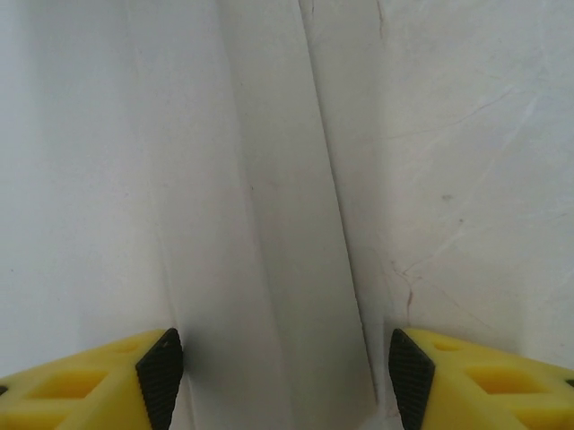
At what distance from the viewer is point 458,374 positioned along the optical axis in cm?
6.6

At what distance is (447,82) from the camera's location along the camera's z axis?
85 millimetres

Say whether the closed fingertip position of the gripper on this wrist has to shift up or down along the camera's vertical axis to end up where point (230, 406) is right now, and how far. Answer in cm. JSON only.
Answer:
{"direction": "down", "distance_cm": 2.0}

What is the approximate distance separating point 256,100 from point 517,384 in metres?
0.090

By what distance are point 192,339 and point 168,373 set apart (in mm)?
17

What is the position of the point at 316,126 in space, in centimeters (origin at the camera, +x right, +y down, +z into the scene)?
(1.0, -2.5, 10.0)

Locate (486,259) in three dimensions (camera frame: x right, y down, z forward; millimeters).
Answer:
(49, 10, 84)

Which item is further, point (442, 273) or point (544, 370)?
point (442, 273)

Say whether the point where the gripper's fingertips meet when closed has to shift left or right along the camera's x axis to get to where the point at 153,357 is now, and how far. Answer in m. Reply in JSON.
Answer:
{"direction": "left", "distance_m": 0.029}

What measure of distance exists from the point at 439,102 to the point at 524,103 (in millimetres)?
18

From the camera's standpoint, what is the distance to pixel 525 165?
0.079m

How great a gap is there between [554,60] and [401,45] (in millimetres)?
33

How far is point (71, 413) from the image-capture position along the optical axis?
0.189ft

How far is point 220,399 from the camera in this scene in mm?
103

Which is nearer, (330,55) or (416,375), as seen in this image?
(416,375)

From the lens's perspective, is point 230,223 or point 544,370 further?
point 230,223

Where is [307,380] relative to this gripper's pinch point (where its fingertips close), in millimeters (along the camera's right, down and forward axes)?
(6, 11, 5)

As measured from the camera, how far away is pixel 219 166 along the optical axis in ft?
0.325

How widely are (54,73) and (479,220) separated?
5.24 inches

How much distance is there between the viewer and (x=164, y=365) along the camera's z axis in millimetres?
83

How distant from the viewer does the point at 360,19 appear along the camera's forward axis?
0.093m

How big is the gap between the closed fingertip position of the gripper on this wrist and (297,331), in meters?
0.007

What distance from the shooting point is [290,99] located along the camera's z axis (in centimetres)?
10.0

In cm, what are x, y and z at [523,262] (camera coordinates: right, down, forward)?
(5.6, 1.1, 8.0)

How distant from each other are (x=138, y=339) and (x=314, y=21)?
9.6 cm
